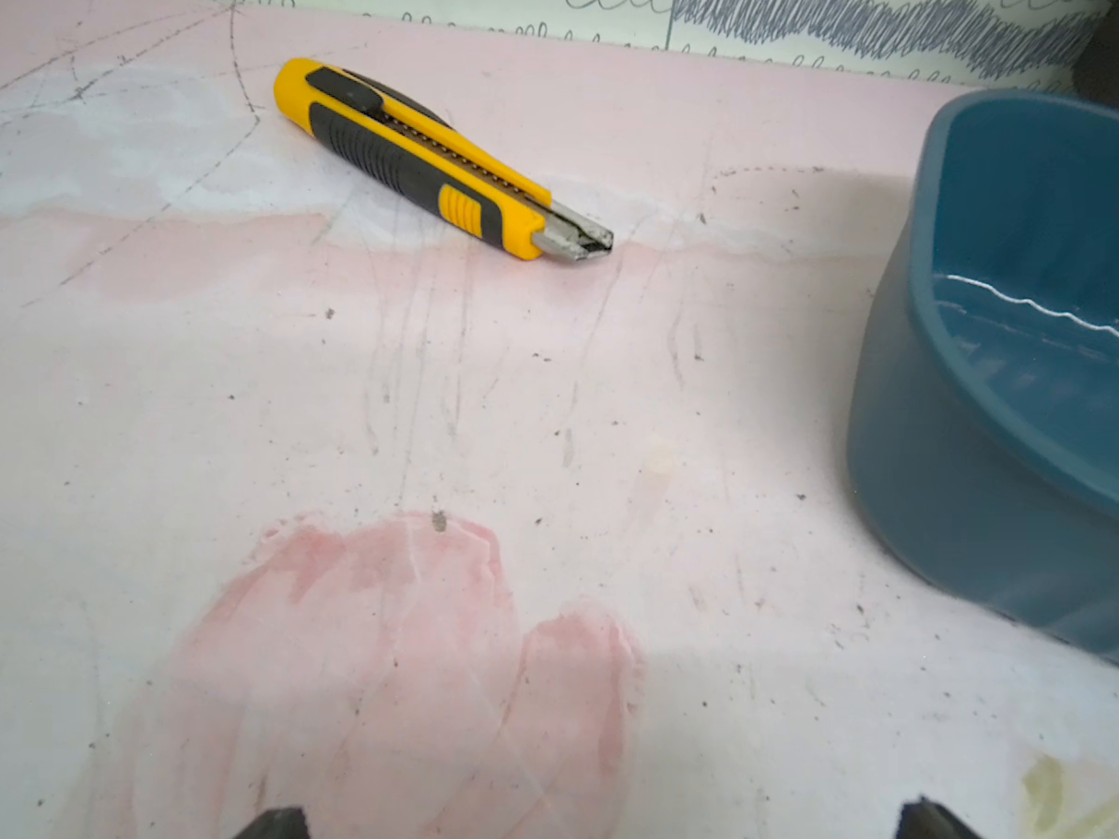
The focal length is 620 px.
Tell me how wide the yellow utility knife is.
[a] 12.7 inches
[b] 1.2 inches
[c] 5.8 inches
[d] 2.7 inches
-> b
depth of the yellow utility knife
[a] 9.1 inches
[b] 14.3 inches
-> a
